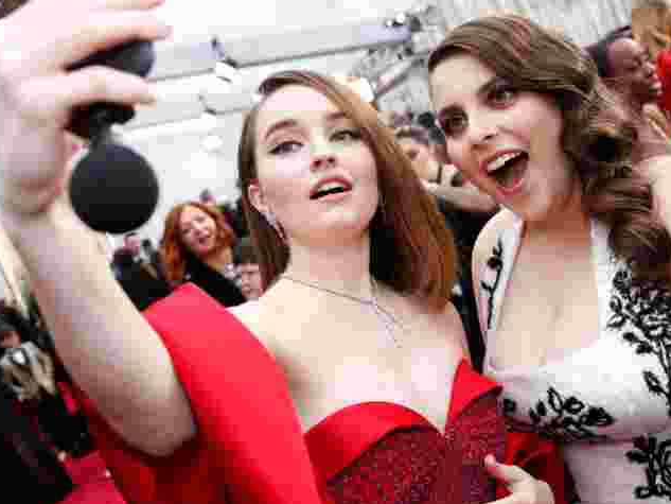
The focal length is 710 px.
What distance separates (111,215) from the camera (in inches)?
22.7

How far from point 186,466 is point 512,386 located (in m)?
0.63

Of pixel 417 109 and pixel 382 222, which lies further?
pixel 417 109

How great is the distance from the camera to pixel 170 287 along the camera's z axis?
4303 millimetres

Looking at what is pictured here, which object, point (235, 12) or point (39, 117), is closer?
point (39, 117)

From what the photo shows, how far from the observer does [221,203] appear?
50.9 ft

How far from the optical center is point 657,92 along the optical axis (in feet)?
10.2

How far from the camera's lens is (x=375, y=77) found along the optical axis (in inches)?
540

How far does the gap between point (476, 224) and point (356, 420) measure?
5.74 feet

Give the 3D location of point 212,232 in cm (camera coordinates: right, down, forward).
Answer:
(-59, -9, 343)

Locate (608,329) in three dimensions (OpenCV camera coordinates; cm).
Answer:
(45, 13, 118)

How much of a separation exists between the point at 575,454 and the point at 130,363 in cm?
88

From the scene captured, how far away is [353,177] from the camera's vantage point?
1161mm

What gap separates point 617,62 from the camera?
2855 mm

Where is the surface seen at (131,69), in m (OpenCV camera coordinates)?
(-0.17, -0.15, 0.59)

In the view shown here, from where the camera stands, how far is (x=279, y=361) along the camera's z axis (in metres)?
1.04

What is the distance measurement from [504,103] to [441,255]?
30cm

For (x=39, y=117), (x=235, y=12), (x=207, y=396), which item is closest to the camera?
(x=39, y=117)

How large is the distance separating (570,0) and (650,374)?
27.0ft

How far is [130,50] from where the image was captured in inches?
23.2

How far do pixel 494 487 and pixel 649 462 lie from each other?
0.30 meters

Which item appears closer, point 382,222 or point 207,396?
point 207,396

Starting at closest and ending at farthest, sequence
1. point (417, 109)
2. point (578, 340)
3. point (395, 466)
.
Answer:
1. point (395, 466)
2. point (578, 340)
3. point (417, 109)
